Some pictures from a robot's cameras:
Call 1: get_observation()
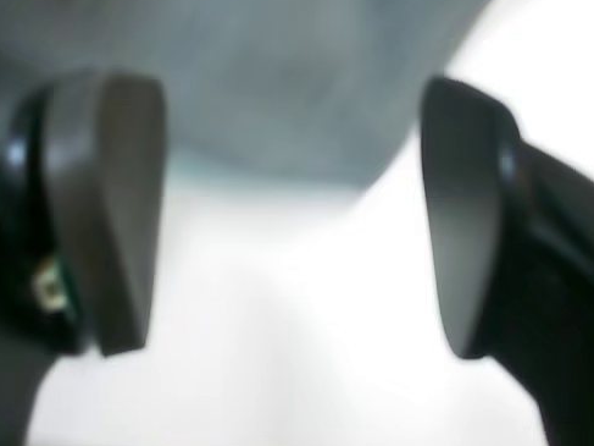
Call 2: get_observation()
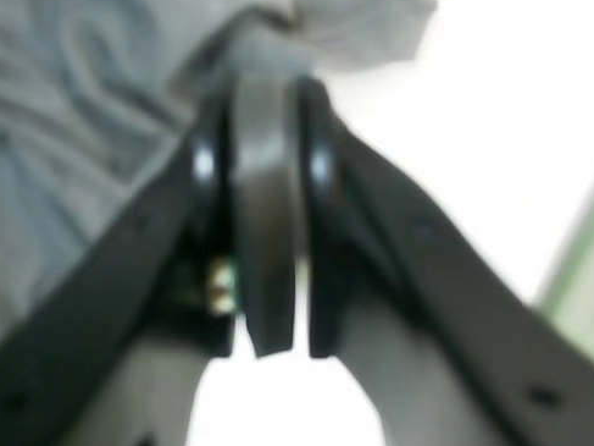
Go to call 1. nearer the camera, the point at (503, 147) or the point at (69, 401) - The point at (503, 147).
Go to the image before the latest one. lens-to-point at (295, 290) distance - 21 cm.
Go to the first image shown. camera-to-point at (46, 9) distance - 16 cm.
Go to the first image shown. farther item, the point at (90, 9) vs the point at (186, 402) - The point at (186, 402).
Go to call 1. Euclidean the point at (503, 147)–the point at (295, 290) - 13 cm.
